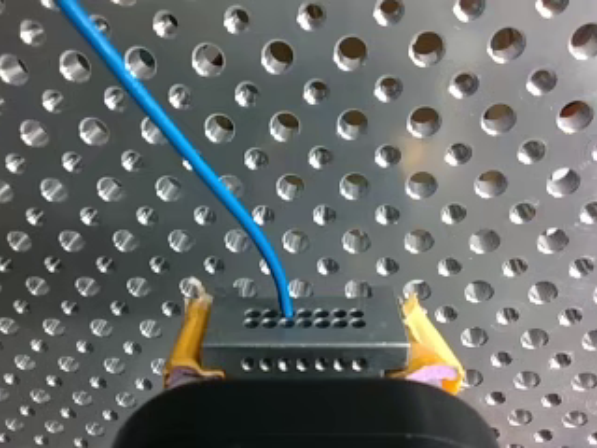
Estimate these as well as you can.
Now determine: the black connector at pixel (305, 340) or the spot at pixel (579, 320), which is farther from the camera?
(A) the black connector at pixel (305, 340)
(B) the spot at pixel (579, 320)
(B)
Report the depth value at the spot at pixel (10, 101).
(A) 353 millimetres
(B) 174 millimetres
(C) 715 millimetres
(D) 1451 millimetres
(B)
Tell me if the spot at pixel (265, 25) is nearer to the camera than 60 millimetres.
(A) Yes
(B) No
(B)
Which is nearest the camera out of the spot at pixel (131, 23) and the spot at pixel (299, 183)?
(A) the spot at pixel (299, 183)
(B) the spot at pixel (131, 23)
(B)
